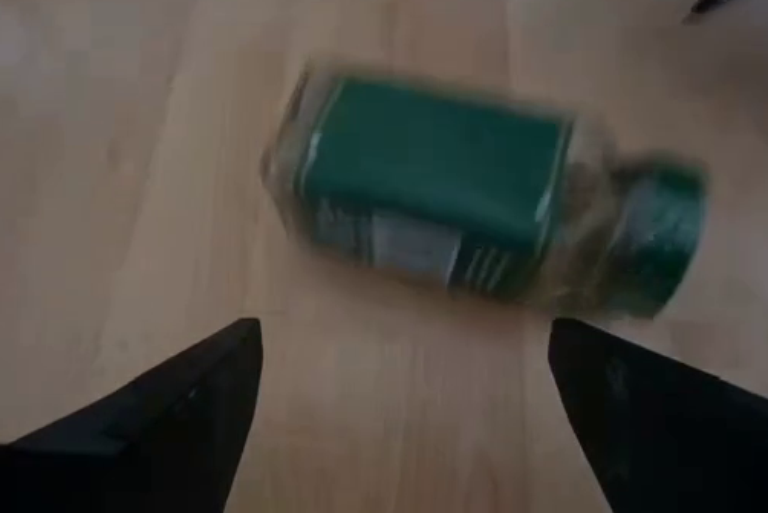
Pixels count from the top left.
How wide is the green-lidded jar at (467, 189), so I know how far to open the claw? Answer in a sentence.
=> From the image, the width of the green-lidded jar at (467, 189) is estimated at 54 millimetres.
Along its longest axis, how long is the green-lidded jar at (467, 189)? Answer in a sentence.
=> The estimate for the length of the green-lidded jar at (467, 189) is 112 millimetres.
What depth would a depth sensor at the camera report for the green-lidded jar at (467, 189)? Answer in a sentence.
=> The camera is separated from the green-lidded jar at (467, 189) by 124 millimetres.
